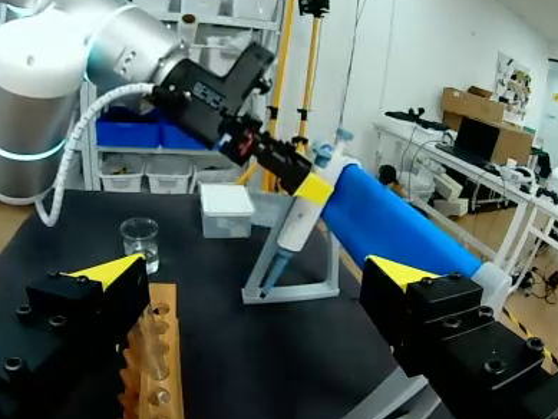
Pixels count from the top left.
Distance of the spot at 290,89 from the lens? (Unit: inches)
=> ~91.5 inches
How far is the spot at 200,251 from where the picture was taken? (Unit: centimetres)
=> ~57.7 centimetres
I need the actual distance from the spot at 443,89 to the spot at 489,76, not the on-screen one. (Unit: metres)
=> ~1.121 metres
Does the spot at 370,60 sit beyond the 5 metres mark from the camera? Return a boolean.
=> False
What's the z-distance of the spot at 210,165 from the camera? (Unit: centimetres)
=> ~226.1 centimetres
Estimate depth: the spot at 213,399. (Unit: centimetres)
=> ~31.1 centimetres
